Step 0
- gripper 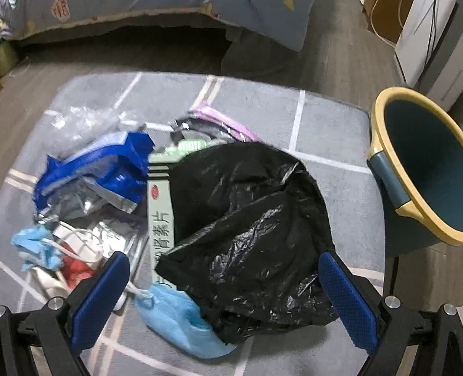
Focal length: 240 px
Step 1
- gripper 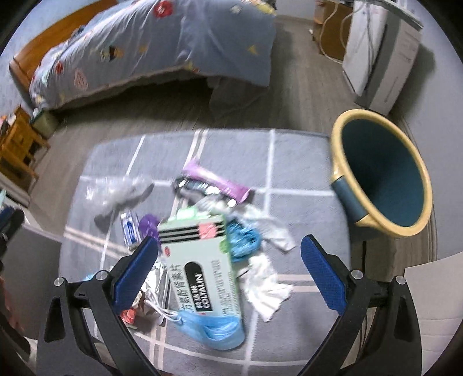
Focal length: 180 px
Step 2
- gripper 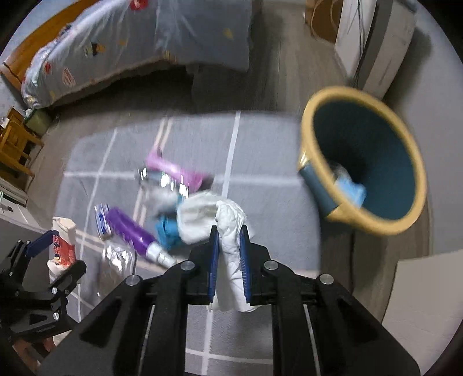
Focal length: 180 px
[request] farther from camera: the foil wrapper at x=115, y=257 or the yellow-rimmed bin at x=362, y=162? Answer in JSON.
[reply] {"value": "yellow-rimmed bin"}
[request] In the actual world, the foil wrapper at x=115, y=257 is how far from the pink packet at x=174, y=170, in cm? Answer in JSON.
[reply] {"value_cm": 15.8}
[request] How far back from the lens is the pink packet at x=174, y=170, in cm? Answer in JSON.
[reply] {"value_cm": 21.4}
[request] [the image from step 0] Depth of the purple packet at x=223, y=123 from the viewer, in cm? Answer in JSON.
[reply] {"value_cm": 23.1}
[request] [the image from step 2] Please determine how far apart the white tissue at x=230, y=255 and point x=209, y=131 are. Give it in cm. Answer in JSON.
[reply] {"value_cm": 20.5}
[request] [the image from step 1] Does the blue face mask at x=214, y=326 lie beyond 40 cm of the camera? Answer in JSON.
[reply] {"value": false}
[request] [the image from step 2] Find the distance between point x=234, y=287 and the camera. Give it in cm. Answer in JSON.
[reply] {"value_cm": 11.7}
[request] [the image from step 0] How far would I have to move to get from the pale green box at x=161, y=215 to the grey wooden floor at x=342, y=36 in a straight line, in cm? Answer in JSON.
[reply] {"value_cm": 120.2}
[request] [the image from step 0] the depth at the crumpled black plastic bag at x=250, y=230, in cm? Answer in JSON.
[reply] {"value_cm": 14.4}
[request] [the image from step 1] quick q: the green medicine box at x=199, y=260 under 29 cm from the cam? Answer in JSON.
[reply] {"value": true}
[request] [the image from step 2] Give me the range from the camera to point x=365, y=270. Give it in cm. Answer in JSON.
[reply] {"value_cm": 34.7}
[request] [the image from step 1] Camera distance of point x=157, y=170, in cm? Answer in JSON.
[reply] {"value_cm": 28.3}
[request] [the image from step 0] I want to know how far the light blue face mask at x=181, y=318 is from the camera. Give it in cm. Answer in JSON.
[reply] {"value_cm": 14.4}
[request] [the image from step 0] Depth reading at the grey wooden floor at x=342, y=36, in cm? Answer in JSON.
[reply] {"value_cm": 88.0}
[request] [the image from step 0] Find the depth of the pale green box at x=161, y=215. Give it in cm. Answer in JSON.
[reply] {"value_cm": 17.3}
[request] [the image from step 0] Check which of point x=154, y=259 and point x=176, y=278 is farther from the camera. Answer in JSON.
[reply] {"value": "point x=154, y=259"}
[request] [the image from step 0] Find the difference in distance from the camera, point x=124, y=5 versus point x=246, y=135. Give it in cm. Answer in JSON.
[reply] {"value_cm": 29.9}
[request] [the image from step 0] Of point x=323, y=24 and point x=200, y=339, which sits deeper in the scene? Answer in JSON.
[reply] {"value": "point x=323, y=24"}
